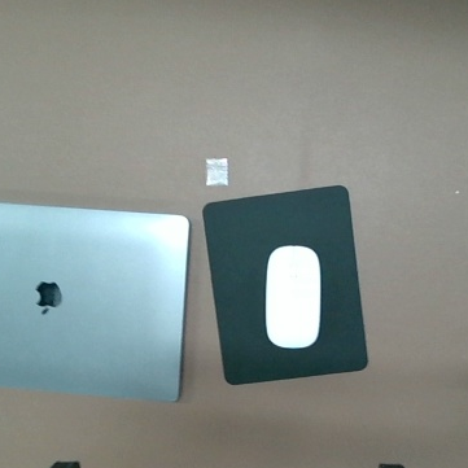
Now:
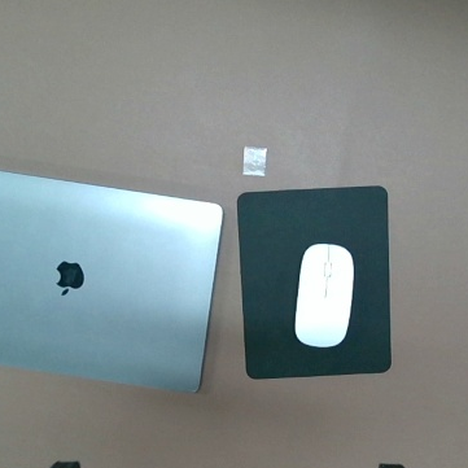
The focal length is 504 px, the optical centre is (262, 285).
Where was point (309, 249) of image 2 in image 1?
[274, 253]
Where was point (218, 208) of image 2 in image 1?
[184, 219]
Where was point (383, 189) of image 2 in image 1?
[343, 188]
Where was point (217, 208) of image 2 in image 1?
[183, 219]
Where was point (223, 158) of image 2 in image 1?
[186, 172]
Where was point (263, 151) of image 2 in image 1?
[224, 161]
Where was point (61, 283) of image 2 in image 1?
[41, 302]
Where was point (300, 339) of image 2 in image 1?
[273, 341]
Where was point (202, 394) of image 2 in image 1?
[183, 403]
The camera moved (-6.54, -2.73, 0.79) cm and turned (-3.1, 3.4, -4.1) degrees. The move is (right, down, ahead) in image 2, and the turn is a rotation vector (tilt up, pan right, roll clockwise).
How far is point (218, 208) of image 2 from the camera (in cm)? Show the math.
Same point in image 1: (184, 219)
Lens distortion: small
Corrected for the turn = (184, 219) rotated by (3.1, -3.4, 4.1) degrees = (158, 184)
Parallax in x = 158 - 218 = -60 px
Pixels from centre = 158 - 262 = -104 px
Depth = (focal length * move right - pixels from centre * move ahead) / parallax = (504 * (-6.54) - (-104) * 0.79) / (-60) = (-3296.16 - (-82.16)) / (-60) = -3214 / (-60) = 53.6 cm
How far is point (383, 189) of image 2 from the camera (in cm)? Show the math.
Same point in image 1: (343, 188)
Lens distortion: small
Corrected for the turn = (343, 188) rotated by (3.1, -3.4, 4.1) degrees = (321, 165)
Parallax in x = 321 - 383 = -62 px
Pixels from centre = 321 - 262 = 59 px
Depth = (focal length * move right - pixels from centre * move ahead) / parallax = (504 * (-6.54) - 59 * 0.79) / (-62) = (-3296.16 - 46.61) / (-62) = -3342.77 / (-62) = 53.9 cm
